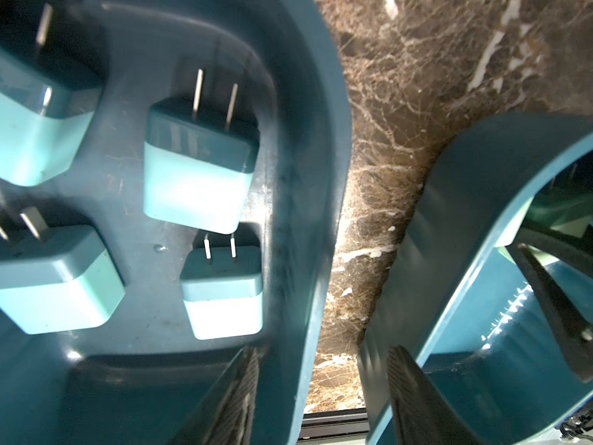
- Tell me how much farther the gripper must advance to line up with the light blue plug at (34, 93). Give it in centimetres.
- 2.5 cm more.
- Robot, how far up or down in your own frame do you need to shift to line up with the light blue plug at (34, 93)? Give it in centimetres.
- Roughly 8.5 cm up.
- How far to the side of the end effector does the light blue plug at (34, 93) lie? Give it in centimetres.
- Probably 9.1 cm to the left.
